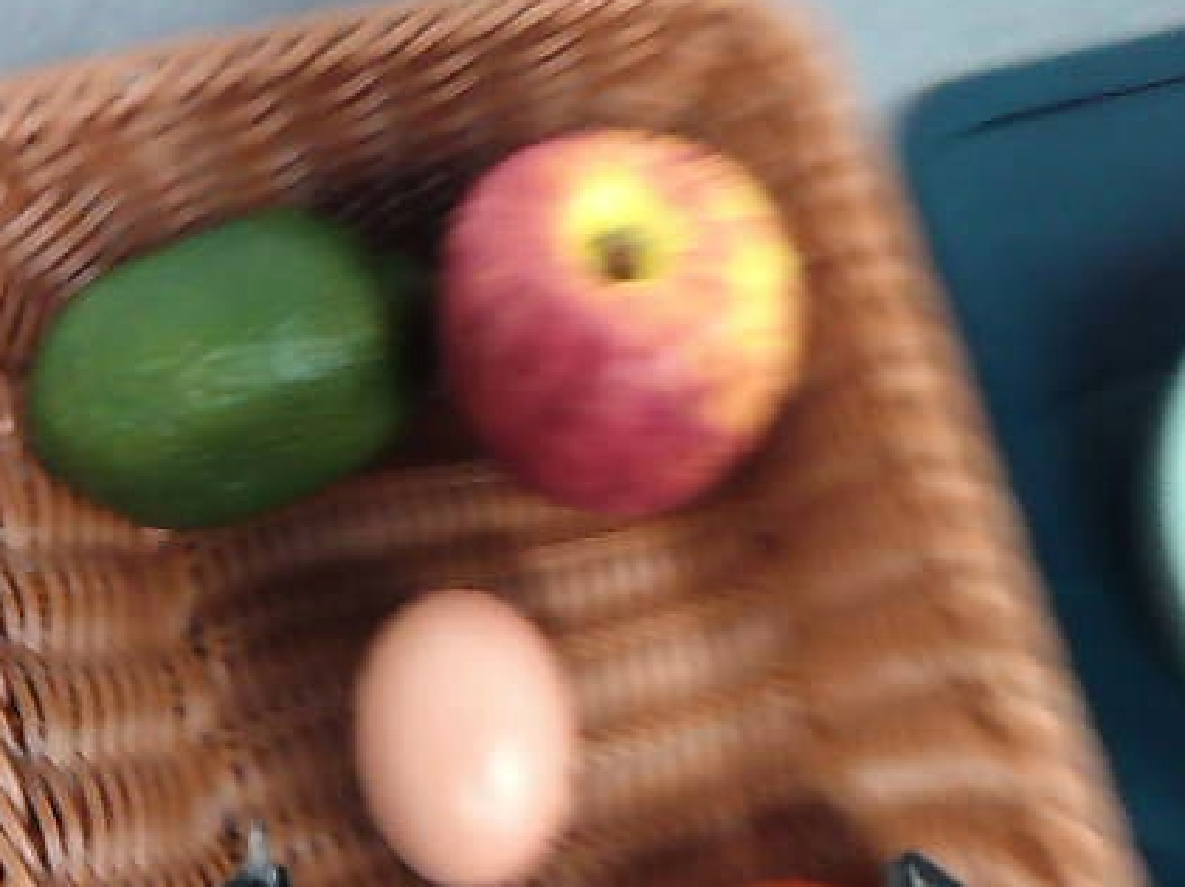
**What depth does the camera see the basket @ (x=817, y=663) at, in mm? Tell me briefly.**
The basket @ (x=817, y=663) sits 285 mm from the camera.

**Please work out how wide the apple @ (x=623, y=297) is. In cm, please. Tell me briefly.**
The estimated width of the apple @ (x=623, y=297) is 7.0 cm.

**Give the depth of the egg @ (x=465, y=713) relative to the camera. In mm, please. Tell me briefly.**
The egg @ (x=465, y=713) is at a depth of 247 mm.

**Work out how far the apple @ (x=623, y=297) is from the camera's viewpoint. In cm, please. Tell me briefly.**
From where the picture was taken, the apple @ (x=623, y=297) is about 23.1 cm away.

